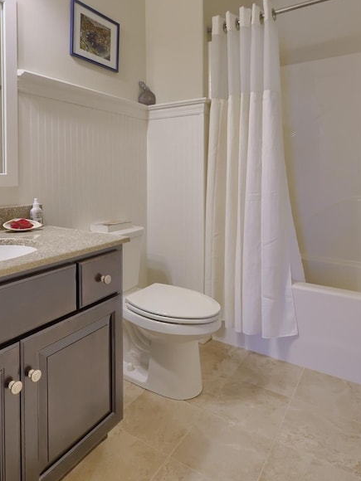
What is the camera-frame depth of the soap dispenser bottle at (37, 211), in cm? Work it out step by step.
Opposite edges: (37, 198), (37, 222)
Real size parallel to the image plane ≈ 10.7 cm
Apparent size = 222 - 198 = 24 px
Focal length ≈ 330 px
Depth = focal length * real size / apparent size = 330 * 10.7 / 24 = 147.1 cm
